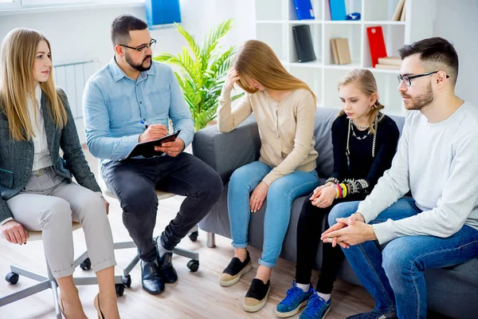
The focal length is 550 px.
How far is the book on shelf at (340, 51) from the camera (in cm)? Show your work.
Endpoints: (340, 37), (340, 64)
Actual span ≈ 19.9 cm
Span in pixels = 64 - 37 = 27 px
Distance from the camera = focal length · actual span / span in pixels = 550 · 19.9 / 27 = 405.4 cm
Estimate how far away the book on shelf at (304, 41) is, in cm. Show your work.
Endpoints: (301, 24), (307, 62)
Actual span ≈ 29.7 cm
Span in pixels = √((307 - 301)² + (62 - 24)²) = 38 px
Distance from the camera = focal length · actual span / span in pixels = 550 · 29.7 / 38 = 429.9 cm
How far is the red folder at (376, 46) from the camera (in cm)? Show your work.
Endpoints: (368, 26), (375, 66)
Actual span ≈ 28.4 cm
Span in pixels = √((375 - 368)² + (66 - 26)²) = 41 px
Distance from the camera = focal length · actual span / span in pixels = 550 · 28.4 / 41 = 381.0 cm
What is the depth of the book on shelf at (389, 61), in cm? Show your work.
Endpoints: (377, 61), (400, 61)
Actual span ≈ 15.6 cm
Span in pixels = 400 - 377 = 23 px
Distance from the camera = focal length · actual span / span in pixels = 550 · 15.6 / 23 = 373.0 cm
